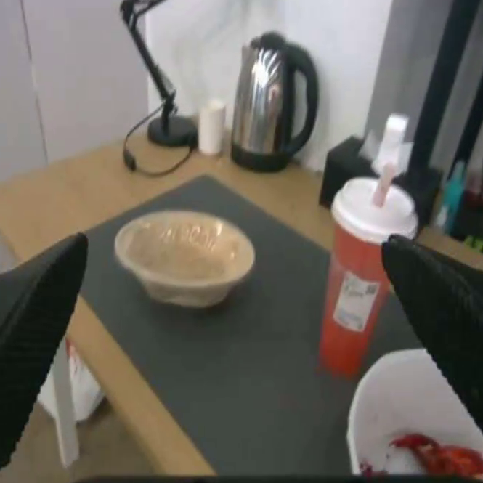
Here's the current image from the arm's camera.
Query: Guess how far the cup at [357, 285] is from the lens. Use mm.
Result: 401mm
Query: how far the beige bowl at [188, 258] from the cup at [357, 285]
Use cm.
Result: 26.9cm
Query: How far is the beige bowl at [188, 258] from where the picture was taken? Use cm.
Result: 57.9cm
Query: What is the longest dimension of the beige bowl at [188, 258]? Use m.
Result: 0.198m
